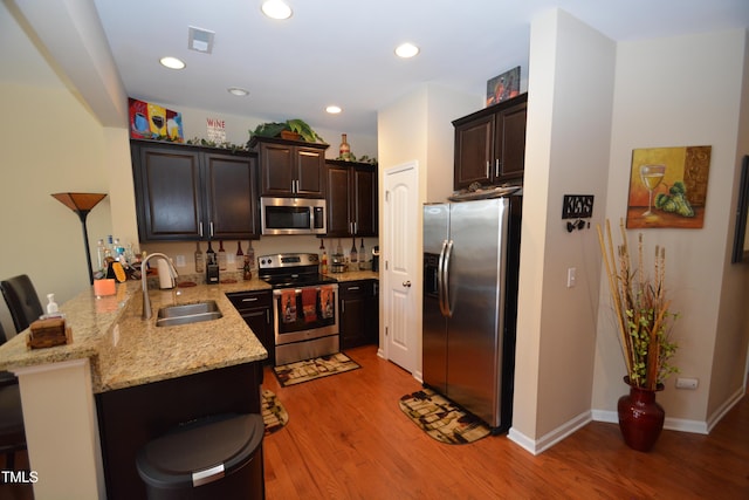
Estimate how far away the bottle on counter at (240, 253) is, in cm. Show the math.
Opposite edges: (240, 240), (240, 270)
Real size ≈ 33.9 cm
Apparent size = 270 - 240 = 30 px
Focal length ≈ 320 px
Distance = focal length * real size / apparent size = 320 * 33.9 / 30 = 361.6 cm
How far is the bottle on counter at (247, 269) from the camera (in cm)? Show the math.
Opposite edges: (247, 255), (247, 281)
Real size ≈ 29.6 cm
Apparent size = 281 - 255 = 26 px
Distance = focal length * real size / apparent size = 320 * 29.6 / 26 = 364.3 cm
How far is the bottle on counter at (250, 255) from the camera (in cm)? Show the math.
Opposite edges: (250, 240), (250, 268)
Real size ≈ 33.4 cm
Apparent size = 268 - 240 = 28 px
Distance = focal length * real size / apparent size = 320 * 33.4 / 28 = 381.7 cm
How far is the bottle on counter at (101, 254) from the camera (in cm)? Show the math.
Opposite edges: (102, 238), (102, 271)
Real size ≈ 24.7 cm
Apparent size = 271 - 238 = 33 px
Distance = focal length * real size / apparent size = 320 * 24.7 / 33 = 239.5 cm
